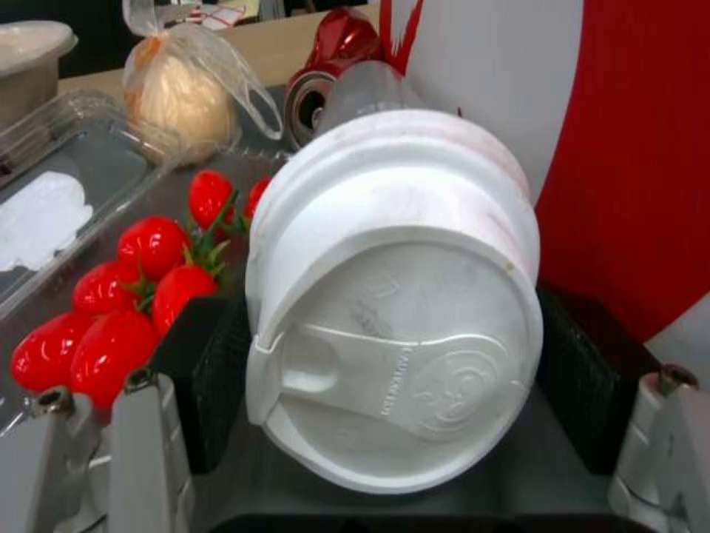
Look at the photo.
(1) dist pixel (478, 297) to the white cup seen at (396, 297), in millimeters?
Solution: 20 millimeters
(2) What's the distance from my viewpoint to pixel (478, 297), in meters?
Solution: 0.088 meters
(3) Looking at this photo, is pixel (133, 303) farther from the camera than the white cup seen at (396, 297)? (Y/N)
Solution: Y
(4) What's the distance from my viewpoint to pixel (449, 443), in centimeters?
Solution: 10.6 centimeters
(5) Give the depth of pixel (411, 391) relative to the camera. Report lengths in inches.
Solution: 3.9 inches
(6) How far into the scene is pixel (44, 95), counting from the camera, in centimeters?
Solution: 29.9 centimeters
